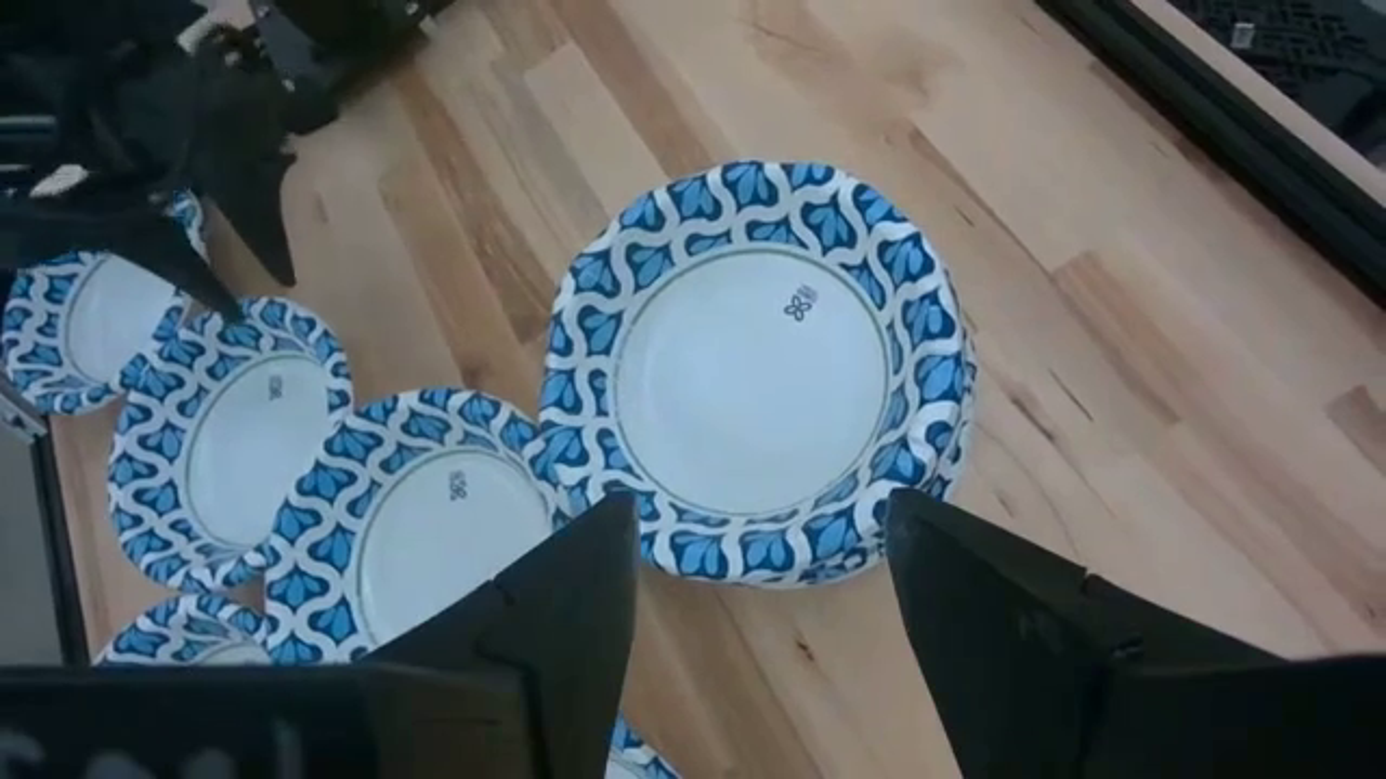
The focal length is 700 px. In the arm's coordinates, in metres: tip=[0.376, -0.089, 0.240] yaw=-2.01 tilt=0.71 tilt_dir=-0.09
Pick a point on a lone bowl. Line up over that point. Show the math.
Lone bowl: at (746, 371)
Going straight down, the gripper lands at: (854, 573)
Gap right in the image ≈ -0.046 m
Gap up in the image ≈ 0.096 m
Image right, in the arm's axes = (cos(yaw), sin(yaw)) = (cos(-2.01), sin(-2.01)) = (-0.425, -0.905)
Image up, in the arm's axes = (-sin(yaw), cos(yaw)) = (0.905, -0.425)
Move = gap right * image right + gap up * image up = -0.046 * (-0.425, -0.905) + 0.096 * (0.905, -0.425) = (0.106, 0.001) m
New position = tip + move = (0.376, -0.089) + (0.106, 0.001) = (0.482, -0.088) m
Length of the move = sqrt(0.106^2 + 0.001^2) = 0.106 m
Lined up already (within 0.02 m)? 0.106 >= 0.02, so no
